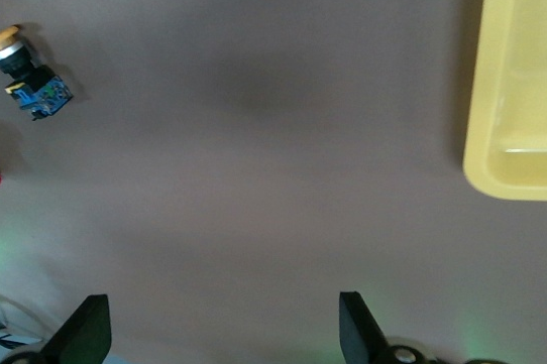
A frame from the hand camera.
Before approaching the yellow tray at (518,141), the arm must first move 21.1 cm right and 5.7 cm up.
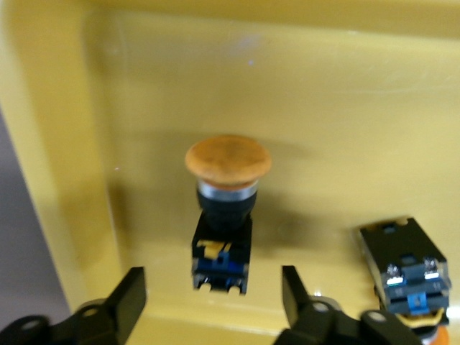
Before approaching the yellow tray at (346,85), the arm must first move 6.2 cm right and 10.3 cm up.
